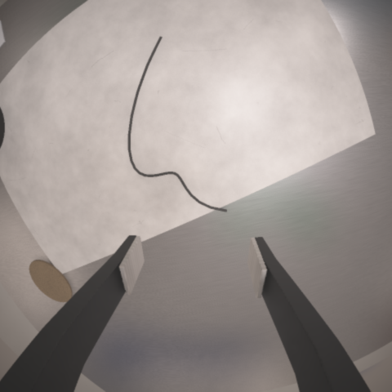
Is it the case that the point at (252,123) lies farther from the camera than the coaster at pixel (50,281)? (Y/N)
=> N
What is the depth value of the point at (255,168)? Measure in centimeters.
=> 24.6 centimeters
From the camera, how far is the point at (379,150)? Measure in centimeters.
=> 22.7 centimeters
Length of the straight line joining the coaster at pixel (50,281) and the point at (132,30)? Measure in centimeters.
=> 43.1 centimeters
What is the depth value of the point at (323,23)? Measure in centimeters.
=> 17.7 centimeters
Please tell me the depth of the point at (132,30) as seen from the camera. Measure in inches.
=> 7.7 inches
